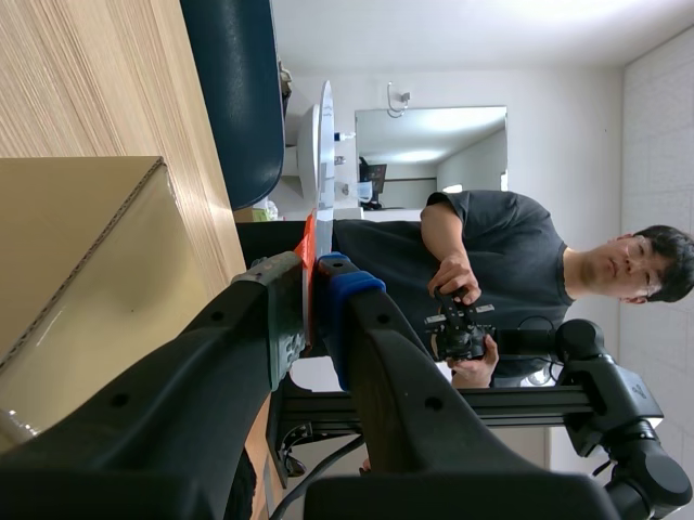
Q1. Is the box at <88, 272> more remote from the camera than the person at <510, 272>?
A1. No.

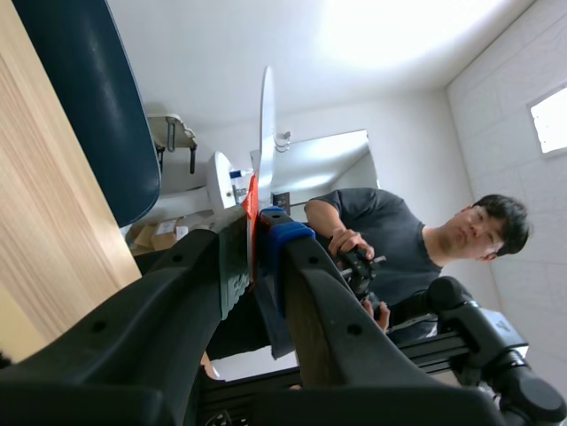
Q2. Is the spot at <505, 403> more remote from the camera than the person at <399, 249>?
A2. No.

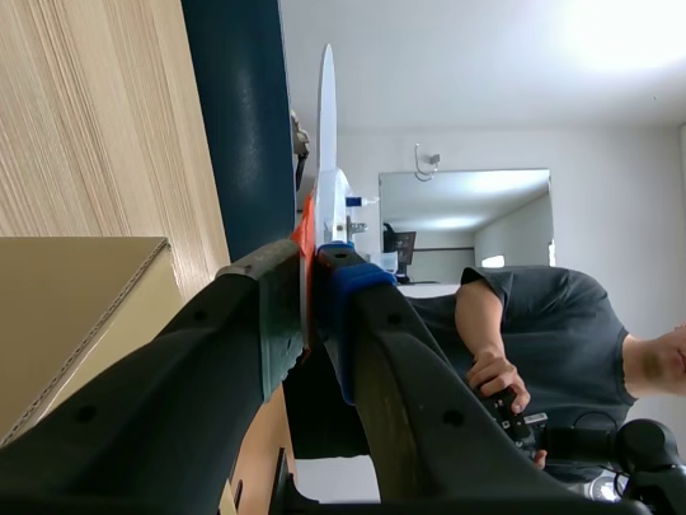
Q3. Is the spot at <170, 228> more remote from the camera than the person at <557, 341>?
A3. No.

